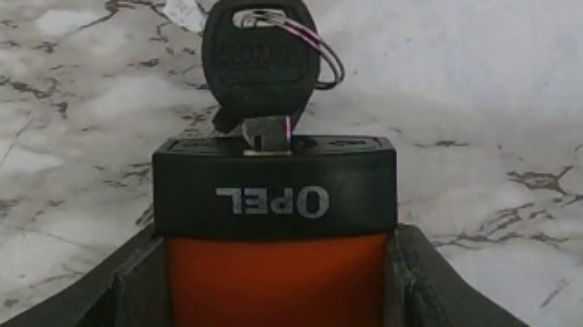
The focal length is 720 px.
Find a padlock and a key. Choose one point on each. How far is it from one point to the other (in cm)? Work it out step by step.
Padlock: at (276, 238), depth ≈ 13.0 cm
Key: at (260, 68), depth ≈ 13.4 cm
Gap in the image plane ≈ 3.1 cm
Depth gap = 13.4 - 13.0 = 0.4 cm
Total distance = √(gap in the image plane² + depth gap²) = √(3.1² + 0.4²) = 3.1 cm
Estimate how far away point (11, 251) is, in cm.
16.5
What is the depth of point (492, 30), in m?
0.189
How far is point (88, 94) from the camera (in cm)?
17.2
